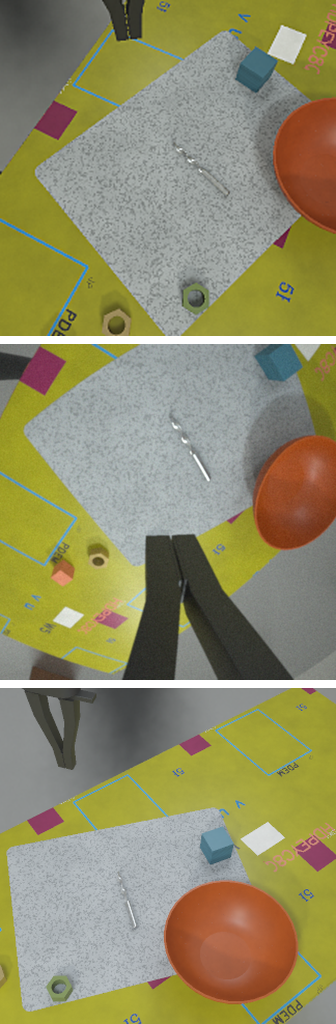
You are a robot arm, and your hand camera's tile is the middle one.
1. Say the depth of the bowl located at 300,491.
The bowl located at 300,491 sits about 41.3 centimeters away.
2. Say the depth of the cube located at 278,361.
The cube located at 278,361 sits about 26.5 centimeters away.
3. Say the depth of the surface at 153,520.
The surface at 153,520 sits about 39.6 centimeters away.
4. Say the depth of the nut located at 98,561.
The nut located at 98,561 sits about 41.4 centimeters away.
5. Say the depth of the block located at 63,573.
The block located at 63,573 sits about 38.7 centimeters away.
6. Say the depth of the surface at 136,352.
The surface at 136,352 sits about 27.1 centimeters away.
